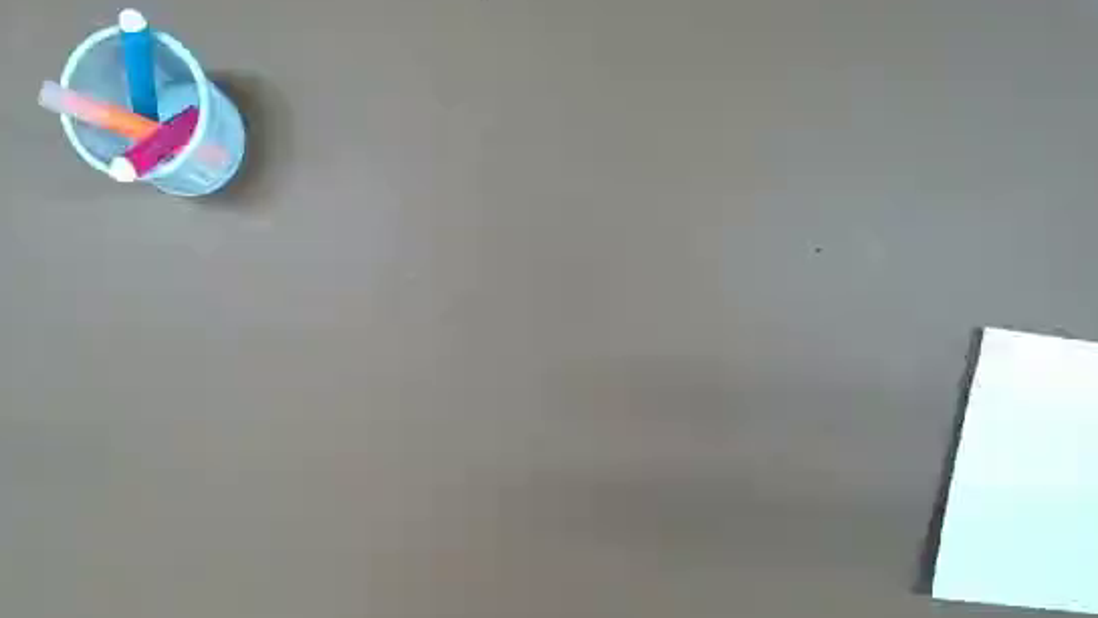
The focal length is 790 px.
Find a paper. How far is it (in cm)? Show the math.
Position in the image: (1026, 513)
Endpoints: (1020, 604), (1046, 339)
Apparent size = sqrt((1046 - 1020)^2 + (604 - 339)^2) = 266 px
Real size: about 21.0 cm
Depth = focal length * real size / apparent size = 790 * 21.0 / 266 = 62.4 cm
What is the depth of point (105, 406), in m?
0.594
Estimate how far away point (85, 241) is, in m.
0.577
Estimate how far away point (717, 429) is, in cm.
59.5
